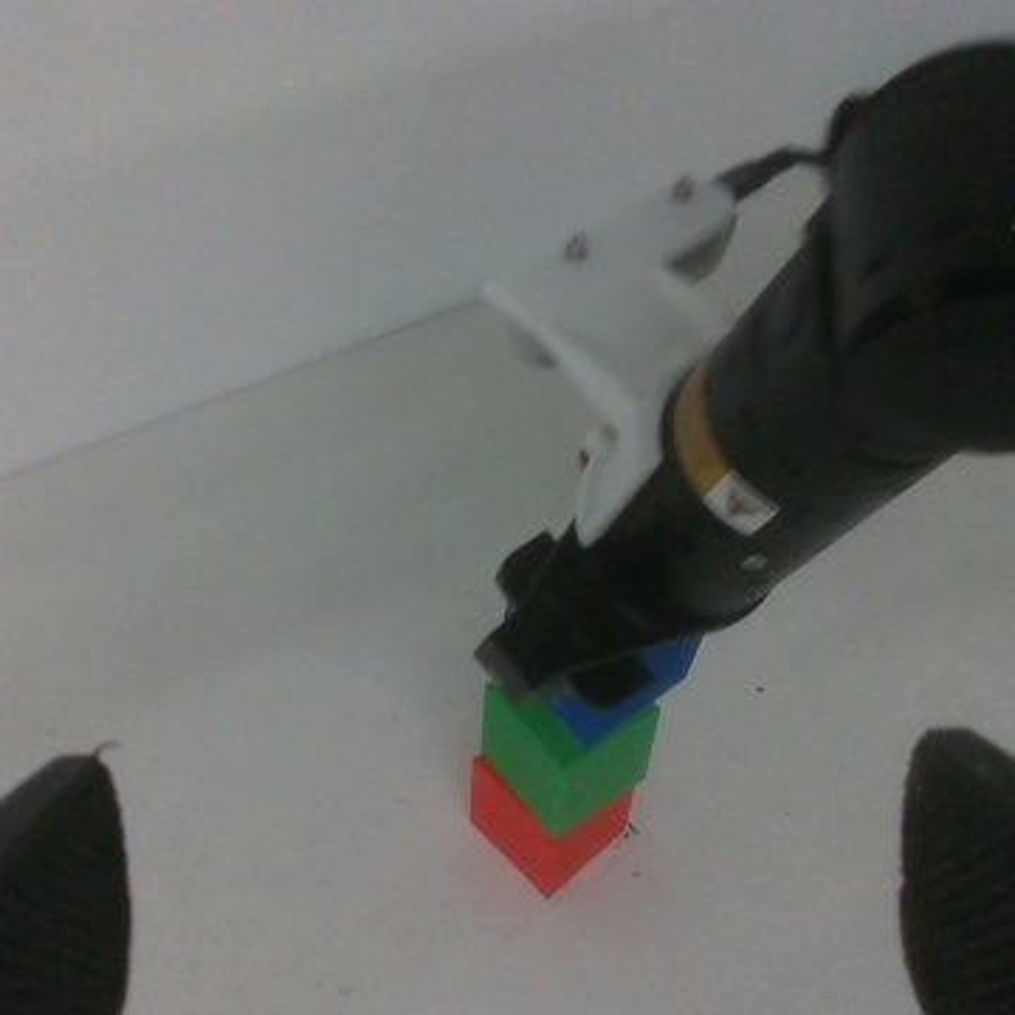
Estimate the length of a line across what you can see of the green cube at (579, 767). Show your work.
Actual size ≈ 6.6 cm
Edges: (486, 756), (643, 776)
Size in the image = √((643 - 486)² + (776 - 756)²) = 158 px
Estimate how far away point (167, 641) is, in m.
0.642
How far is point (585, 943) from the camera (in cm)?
53.2
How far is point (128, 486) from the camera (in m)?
0.718
